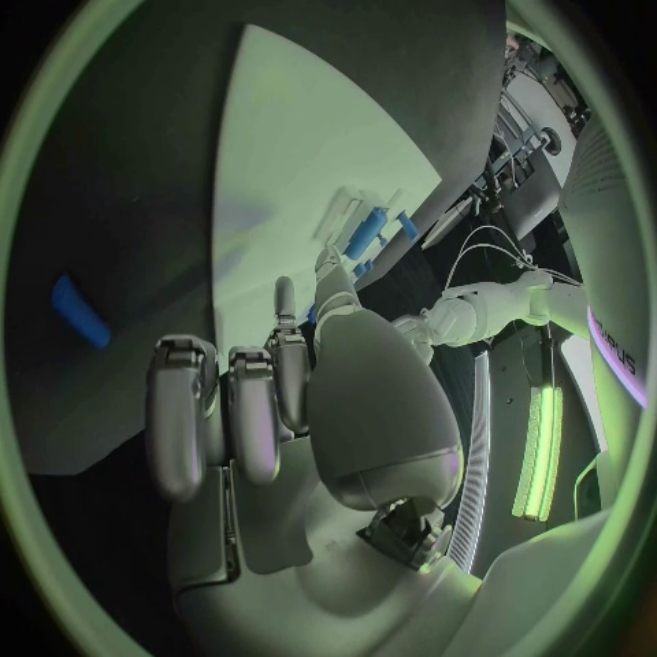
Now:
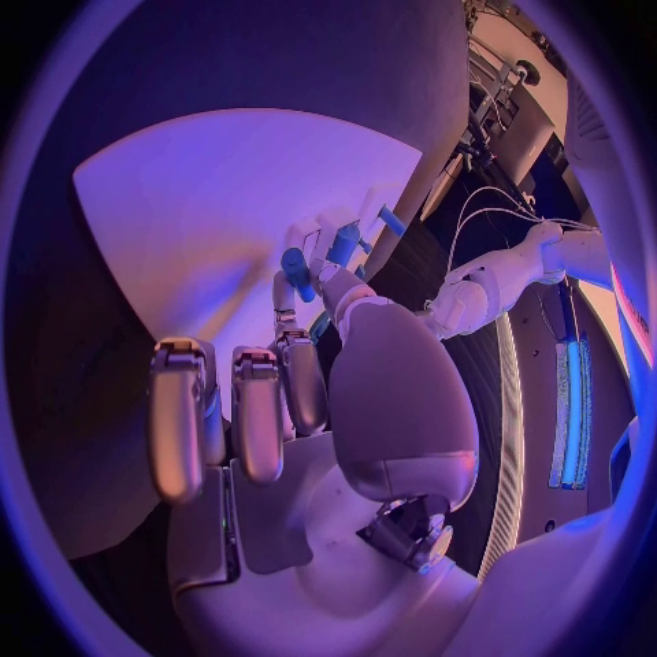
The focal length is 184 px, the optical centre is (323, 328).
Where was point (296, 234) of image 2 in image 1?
[343, 196]
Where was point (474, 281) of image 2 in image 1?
[467, 301]
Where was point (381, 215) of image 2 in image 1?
[399, 218]
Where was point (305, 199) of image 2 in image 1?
[357, 170]
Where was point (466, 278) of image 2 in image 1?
[460, 297]
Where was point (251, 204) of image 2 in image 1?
[327, 150]
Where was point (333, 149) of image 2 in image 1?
[386, 143]
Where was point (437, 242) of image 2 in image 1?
[432, 275]
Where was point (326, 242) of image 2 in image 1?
[361, 215]
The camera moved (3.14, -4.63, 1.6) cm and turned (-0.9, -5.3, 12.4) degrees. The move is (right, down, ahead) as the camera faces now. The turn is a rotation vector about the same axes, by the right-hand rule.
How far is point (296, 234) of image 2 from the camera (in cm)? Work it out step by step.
Same point in image 1: (343, 196)
Lens distortion: too large to triangulate
Estimated depth: about 13.3 cm
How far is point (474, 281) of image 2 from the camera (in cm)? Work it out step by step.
Same point in image 1: (467, 301)
Lens distortion: too large to triangulate
Estimated depth: about 28.8 cm
